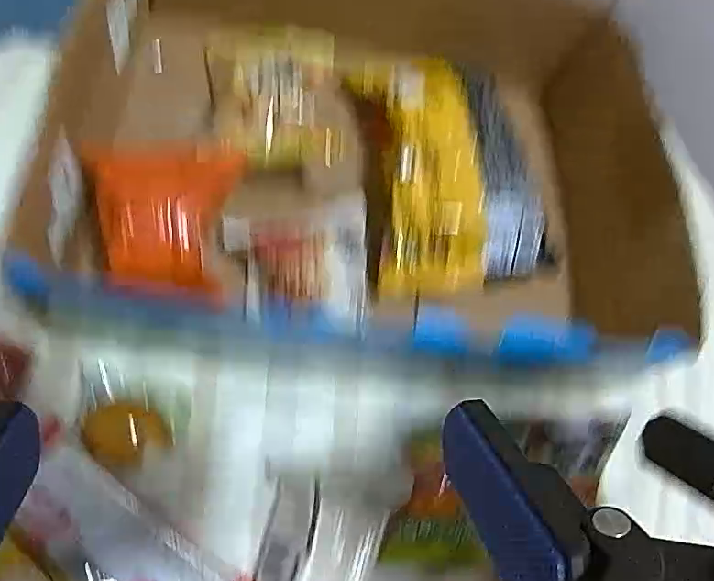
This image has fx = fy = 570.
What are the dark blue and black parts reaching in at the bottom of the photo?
They look like the fingers of a gripper.

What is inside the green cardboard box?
The cardboard box is brown rather than green, and it holds several packets.

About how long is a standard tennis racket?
A standard adult tennis racket is about 69 centimetres, or 27 inches, long.

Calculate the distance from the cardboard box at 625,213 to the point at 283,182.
Somewhere around 21.8 cm.

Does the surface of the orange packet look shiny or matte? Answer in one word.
Shiny

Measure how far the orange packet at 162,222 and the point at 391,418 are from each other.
They're about 15.3 cm apart.

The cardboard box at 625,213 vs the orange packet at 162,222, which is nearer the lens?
That would be the orange packet.

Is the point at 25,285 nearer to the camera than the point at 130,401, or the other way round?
Looks like the point at 25,285.

